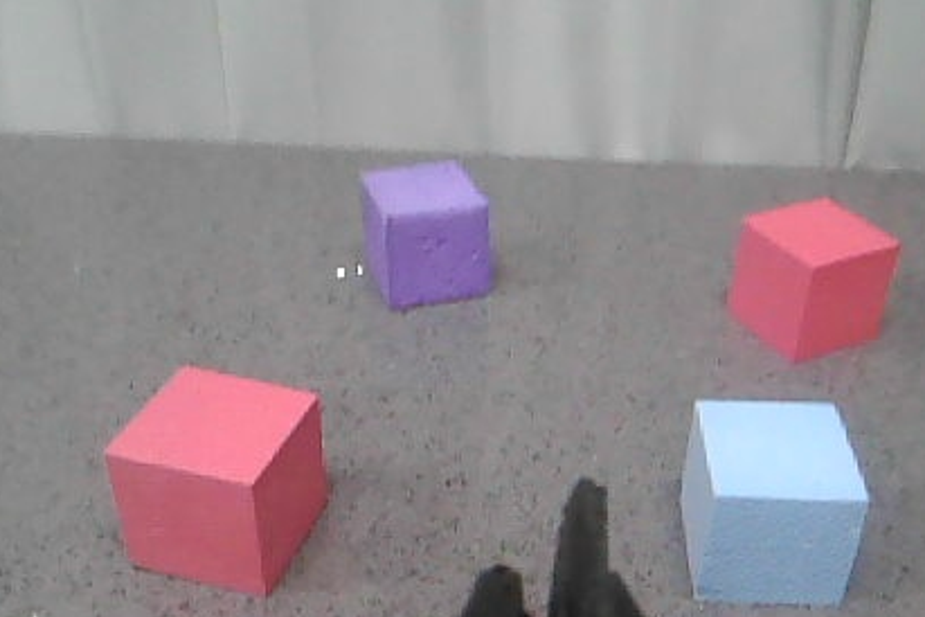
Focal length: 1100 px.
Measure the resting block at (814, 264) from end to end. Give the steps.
Real span: about 9.3 cm
Edges: (791, 359), (830, 201)
Apparent span = sqrt((830 - 791)^2 + (359 - 201)^2) = 163 px
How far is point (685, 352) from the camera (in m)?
0.598
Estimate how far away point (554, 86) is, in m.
0.777
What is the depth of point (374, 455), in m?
0.517
